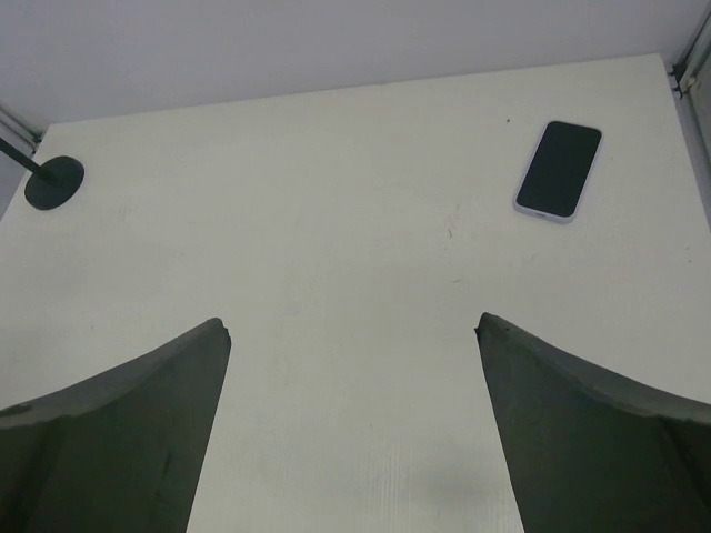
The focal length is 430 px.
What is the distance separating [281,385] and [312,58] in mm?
504

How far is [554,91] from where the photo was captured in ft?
2.013

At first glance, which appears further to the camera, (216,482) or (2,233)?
(2,233)

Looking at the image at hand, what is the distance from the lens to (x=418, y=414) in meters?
0.471

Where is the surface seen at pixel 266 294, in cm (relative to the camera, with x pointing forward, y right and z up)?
(58.0, -12.1, -3.0)

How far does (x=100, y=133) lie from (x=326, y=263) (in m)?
0.566

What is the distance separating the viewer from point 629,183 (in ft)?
1.731

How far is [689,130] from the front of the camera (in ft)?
1.815

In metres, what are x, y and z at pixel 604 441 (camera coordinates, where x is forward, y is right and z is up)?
(0.074, 0.043, -0.029)

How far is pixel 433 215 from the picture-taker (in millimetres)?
572

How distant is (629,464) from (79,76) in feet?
3.134

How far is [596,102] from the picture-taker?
590 mm

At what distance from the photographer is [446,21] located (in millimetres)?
607

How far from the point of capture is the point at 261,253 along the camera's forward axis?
2.005 ft

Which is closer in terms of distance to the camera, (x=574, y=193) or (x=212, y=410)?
(x=212, y=410)

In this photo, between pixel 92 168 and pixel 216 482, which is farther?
pixel 92 168

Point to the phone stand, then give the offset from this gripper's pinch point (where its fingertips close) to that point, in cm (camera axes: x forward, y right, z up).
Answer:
(51, 181), offset (62.8, -55.1, 18.2)

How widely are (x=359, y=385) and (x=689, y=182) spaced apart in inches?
18.09
